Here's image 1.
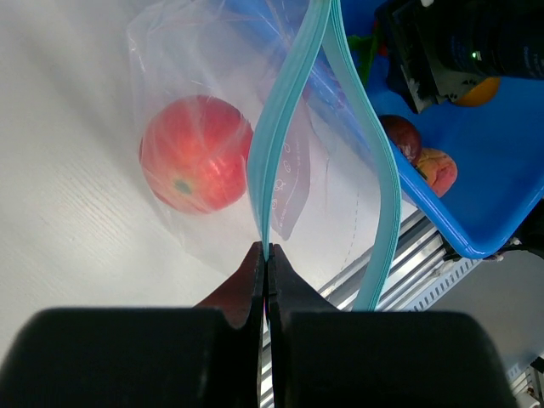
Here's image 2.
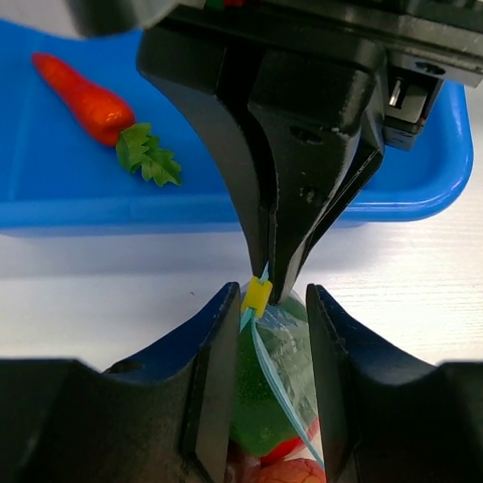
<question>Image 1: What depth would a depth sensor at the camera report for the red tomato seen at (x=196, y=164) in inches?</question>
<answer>About 9.0 inches.</answer>
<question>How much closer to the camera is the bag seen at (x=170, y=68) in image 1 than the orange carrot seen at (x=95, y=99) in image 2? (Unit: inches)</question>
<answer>2.3 inches.</answer>
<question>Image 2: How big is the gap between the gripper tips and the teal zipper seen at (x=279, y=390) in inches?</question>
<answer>About 1.8 inches.</answer>
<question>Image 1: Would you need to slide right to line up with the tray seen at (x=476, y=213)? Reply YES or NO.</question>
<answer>YES.</answer>
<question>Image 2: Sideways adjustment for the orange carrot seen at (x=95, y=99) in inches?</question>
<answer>Left by 6.4 inches.</answer>
